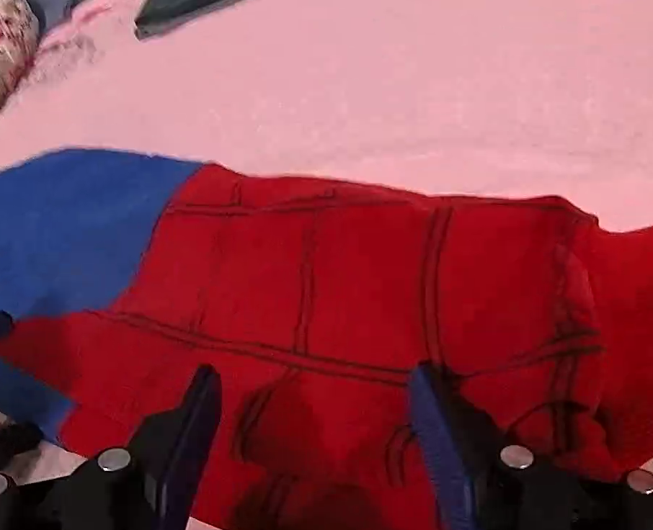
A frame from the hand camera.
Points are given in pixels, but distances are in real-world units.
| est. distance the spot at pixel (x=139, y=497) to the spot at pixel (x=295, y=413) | 7 cm |
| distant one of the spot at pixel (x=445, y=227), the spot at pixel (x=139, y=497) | the spot at pixel (x=445, y=227) |
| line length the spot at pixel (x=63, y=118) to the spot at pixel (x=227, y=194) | 35 cm |
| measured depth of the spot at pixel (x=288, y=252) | 16 cm |
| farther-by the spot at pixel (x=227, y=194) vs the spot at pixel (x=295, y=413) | 6 cm |
